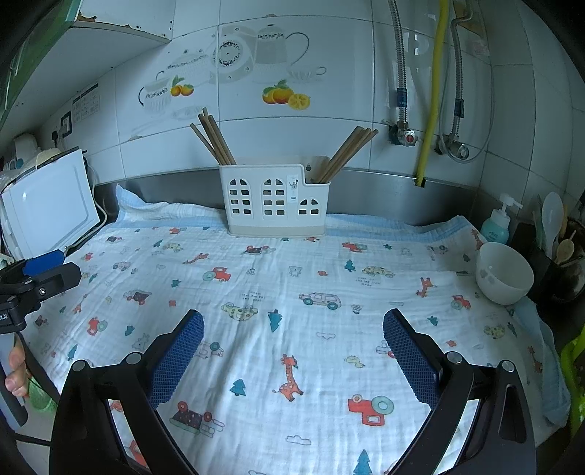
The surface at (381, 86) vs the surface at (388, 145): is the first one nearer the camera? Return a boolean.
True
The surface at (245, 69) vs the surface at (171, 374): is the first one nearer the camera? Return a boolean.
False
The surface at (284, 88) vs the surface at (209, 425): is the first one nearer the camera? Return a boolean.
False
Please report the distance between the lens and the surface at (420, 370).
2.6 inches.
